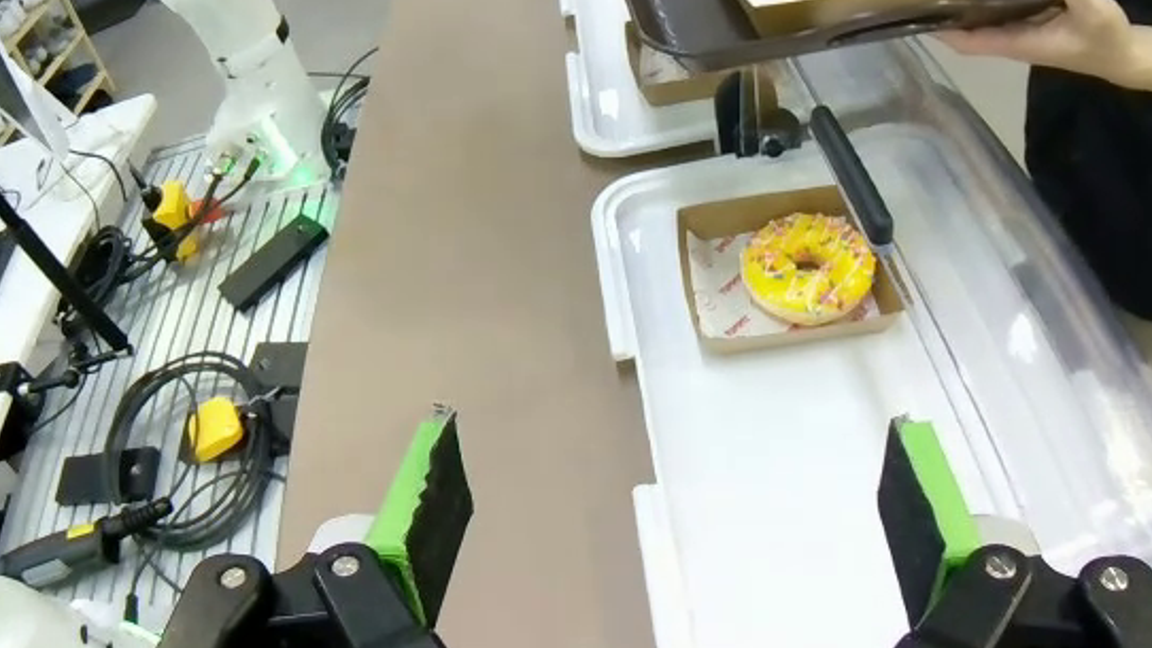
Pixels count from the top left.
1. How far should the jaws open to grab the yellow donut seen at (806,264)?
I'd put it at 9 centimetres.
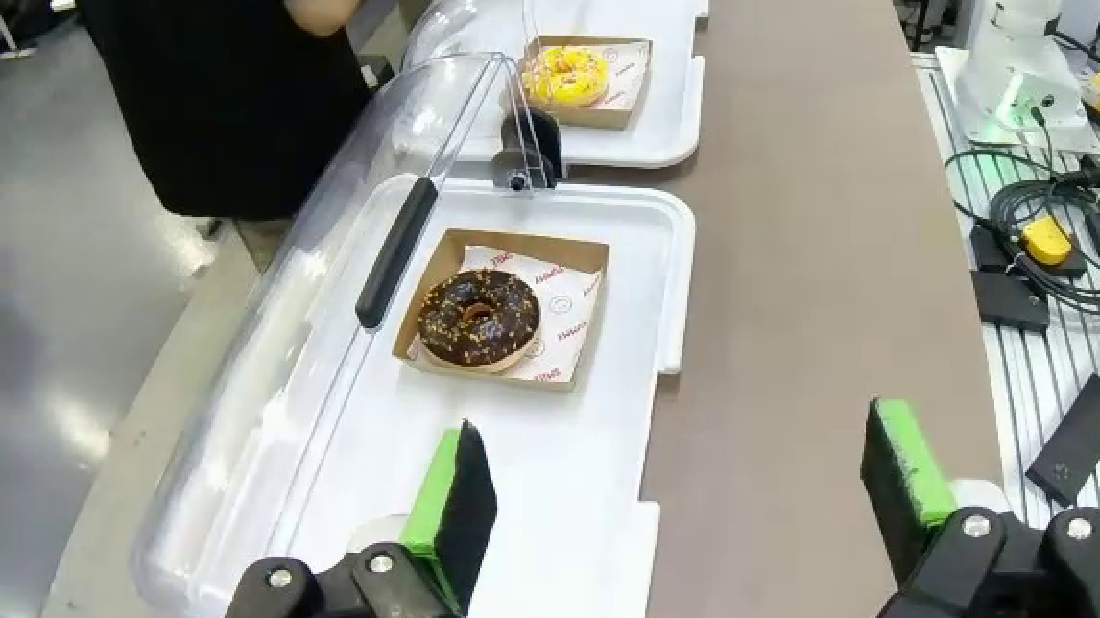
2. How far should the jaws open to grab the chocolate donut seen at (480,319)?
I'd put it at 9 centimetres.
